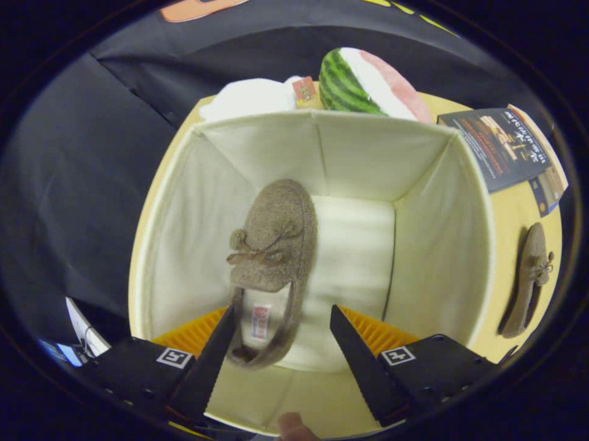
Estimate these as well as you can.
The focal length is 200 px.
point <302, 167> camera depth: 18.1 cm
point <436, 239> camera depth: 12.7 cm
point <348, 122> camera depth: 10.5 cm
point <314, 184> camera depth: 22.0 cm
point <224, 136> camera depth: 13.6 cm
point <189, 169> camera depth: 13.1 cm
